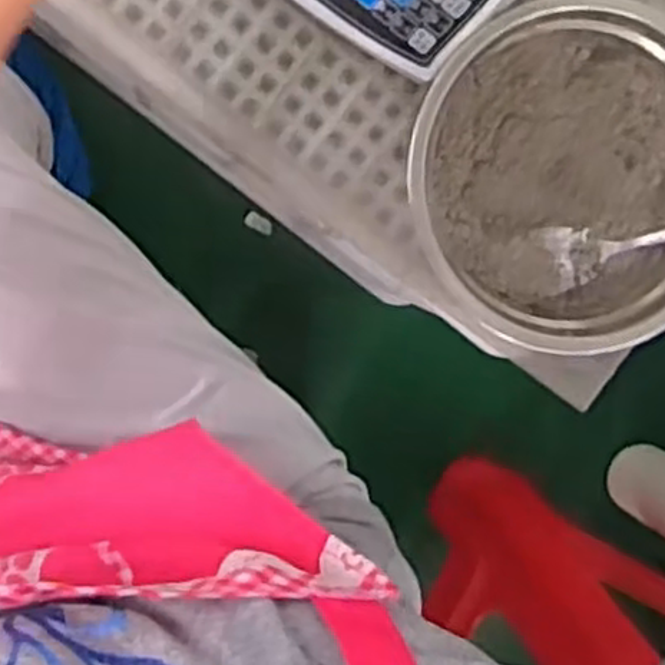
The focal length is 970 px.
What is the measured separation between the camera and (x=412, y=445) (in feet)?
3.695

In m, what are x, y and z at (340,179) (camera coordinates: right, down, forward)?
(0.005, -0.106, 0.670)

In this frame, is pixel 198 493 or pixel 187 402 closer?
pixel 198 493

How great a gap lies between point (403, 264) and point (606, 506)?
61.4 centimetres

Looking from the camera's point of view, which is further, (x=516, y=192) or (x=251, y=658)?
(x=516, y=192)

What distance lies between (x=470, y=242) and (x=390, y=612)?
0.379 meters

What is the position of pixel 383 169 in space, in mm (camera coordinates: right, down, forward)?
(35, -114, 677)

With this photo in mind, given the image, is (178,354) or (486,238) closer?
(178,354)

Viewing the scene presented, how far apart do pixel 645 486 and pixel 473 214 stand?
51.4 cm

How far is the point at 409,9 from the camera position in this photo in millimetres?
601

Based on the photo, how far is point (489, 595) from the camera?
954 millimetres

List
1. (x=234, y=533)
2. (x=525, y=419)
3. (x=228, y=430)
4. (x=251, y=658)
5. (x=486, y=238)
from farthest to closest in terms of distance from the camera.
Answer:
(x=525, y=419)
(x=486, y=238)
(x=228, y=430)
(x=234, y=533)
(x=251, y=658)

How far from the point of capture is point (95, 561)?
15.40 inches

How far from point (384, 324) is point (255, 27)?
0.506 m

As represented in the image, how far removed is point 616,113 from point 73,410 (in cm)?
40.3

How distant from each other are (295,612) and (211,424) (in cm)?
25.3

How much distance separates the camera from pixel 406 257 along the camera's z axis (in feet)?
2.196

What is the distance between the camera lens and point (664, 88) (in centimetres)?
65.8

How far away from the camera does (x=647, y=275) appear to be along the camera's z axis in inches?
26.40

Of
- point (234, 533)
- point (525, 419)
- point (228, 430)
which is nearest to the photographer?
point (234, 533)

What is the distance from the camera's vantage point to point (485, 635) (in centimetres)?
92.0

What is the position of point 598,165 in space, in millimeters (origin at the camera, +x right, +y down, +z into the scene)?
(181, -115, 671)

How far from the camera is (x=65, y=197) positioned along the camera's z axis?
52.8cm
